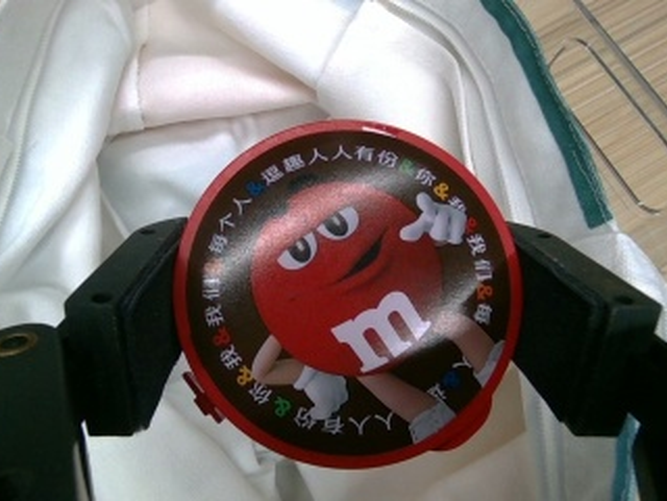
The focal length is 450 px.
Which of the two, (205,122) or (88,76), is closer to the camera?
(88,76)

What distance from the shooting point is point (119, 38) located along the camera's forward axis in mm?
206

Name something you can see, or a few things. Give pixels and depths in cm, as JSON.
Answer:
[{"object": "round red candy tin", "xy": [349, 291], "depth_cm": 8.3}]

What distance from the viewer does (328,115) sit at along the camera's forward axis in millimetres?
241

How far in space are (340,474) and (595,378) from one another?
5.76 inches

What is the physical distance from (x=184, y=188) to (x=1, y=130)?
3.30 inches

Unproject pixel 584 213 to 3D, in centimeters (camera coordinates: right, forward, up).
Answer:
(8.2, 15.3, 1.2)

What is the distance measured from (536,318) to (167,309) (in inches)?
2.70

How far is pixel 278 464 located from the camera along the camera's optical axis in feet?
0.605

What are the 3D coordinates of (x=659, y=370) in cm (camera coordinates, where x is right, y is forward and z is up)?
(5.0, 7.2, -1.8)

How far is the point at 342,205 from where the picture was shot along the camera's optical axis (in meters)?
0.085

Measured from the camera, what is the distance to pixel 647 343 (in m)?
0.073

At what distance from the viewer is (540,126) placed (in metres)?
0.171

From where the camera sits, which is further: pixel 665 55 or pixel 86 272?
pixel 665 55

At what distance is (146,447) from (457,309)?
0.129 metres

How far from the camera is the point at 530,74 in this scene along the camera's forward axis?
175mm

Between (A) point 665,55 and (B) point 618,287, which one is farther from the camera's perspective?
(A) point 665,55

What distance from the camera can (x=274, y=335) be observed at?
82 mm
